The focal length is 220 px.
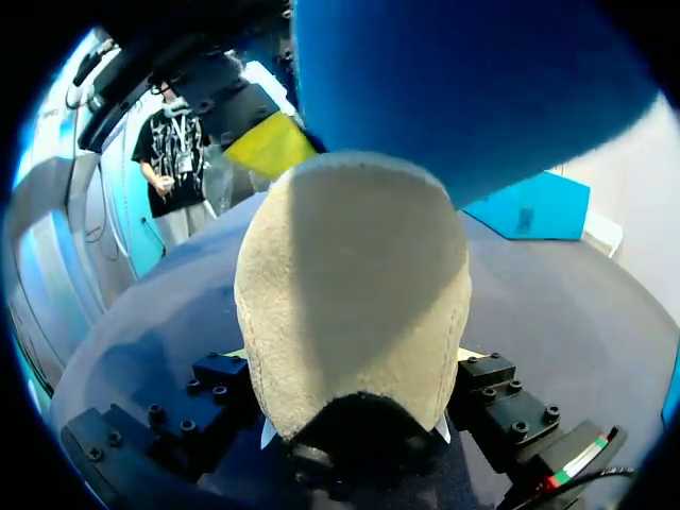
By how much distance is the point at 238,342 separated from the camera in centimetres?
15.7

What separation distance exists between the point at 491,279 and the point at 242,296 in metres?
0.26

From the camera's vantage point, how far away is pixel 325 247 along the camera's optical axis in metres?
0.05

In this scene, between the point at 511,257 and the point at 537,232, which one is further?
the point at 537,232

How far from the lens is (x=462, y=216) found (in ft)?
1.52

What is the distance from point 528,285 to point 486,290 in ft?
0.23

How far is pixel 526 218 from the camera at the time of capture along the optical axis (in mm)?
318

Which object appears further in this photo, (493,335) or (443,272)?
(493,335)

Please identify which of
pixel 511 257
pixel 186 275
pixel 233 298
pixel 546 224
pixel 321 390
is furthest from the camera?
pixel 546 224

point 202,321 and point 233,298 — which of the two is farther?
point 233,298

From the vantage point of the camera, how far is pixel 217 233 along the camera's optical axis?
1.339 feet

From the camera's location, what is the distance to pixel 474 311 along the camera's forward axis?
18.5cm

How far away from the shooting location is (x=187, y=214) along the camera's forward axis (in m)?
1.00

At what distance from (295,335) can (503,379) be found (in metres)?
0.08

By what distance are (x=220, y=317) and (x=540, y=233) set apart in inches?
21.06

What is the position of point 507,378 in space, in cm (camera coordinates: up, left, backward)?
(-4.7, -6.0, -6.5)

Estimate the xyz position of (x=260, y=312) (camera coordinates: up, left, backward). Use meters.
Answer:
(-0.013, 0.025, -0.054)

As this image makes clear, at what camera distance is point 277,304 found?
53mm

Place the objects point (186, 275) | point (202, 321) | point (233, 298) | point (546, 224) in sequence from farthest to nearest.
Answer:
1. point (546, 224)
2. point (186, 275)
3. point (233, 298)
4. point (202, 321)

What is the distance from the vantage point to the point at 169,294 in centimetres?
21.1

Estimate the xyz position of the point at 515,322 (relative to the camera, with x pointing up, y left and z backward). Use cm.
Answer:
(-5.7, -15.0, -16.4)

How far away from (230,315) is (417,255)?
0.20 metres

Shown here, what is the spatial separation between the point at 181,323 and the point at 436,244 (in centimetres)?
23.7
